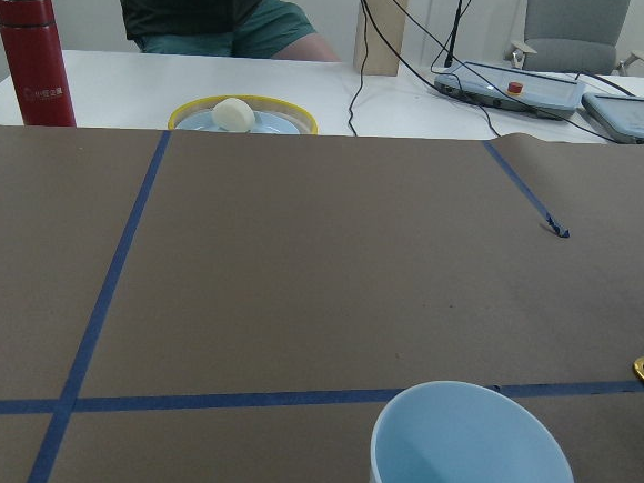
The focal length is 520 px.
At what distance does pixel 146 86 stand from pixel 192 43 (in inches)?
14.72

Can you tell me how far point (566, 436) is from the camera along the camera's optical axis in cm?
31.0

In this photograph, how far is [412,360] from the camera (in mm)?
353

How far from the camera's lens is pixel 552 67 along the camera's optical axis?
7.137ft

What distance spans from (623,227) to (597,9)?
2055 millimetres

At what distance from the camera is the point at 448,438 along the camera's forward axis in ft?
0.782

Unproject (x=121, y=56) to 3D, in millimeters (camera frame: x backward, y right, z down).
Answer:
(-1183, -458, -424)

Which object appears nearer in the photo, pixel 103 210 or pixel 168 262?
pixel 168 262

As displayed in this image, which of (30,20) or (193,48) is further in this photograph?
(193,48)

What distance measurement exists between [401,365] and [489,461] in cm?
11.8

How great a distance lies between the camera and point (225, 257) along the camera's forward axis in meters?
0.433

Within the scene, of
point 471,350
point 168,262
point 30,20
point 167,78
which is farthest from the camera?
point 167,78

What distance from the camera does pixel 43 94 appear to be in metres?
0.661

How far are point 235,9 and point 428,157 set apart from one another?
3.219 ft

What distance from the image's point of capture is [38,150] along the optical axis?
0.563m

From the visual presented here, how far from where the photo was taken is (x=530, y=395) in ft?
1.096

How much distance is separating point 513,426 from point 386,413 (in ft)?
0.191

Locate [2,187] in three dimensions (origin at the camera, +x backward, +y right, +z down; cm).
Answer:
(-49.8, -30.8, -5.3)

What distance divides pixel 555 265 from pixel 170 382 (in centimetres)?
33.6

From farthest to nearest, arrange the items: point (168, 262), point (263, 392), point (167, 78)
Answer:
point (167, 78) → point (168, 262) → point (263, 392)

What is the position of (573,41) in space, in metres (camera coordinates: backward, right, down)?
(-2.190, 1.068, -0.849)

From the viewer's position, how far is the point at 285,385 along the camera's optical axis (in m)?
0.329

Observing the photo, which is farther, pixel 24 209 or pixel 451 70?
pixel 451 70
